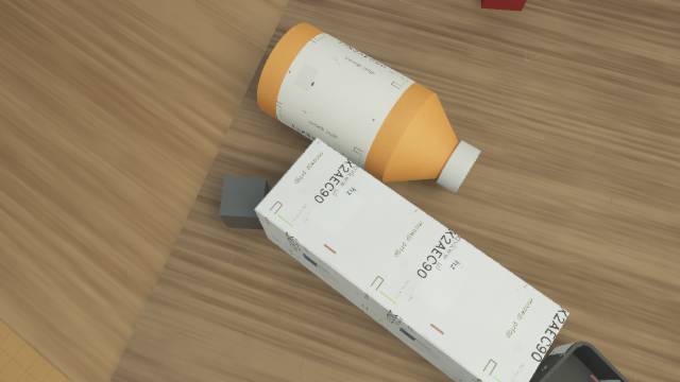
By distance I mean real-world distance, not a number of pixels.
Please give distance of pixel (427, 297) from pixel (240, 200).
0.129 m
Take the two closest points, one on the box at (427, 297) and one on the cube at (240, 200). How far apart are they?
0.005 m
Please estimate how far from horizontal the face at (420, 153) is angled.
50 degrees
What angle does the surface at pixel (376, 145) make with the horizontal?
51 degrees
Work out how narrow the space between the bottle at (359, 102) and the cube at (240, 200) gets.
0.038 m
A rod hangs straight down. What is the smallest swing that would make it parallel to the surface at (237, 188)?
90 degrees
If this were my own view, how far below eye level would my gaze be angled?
69 degrees
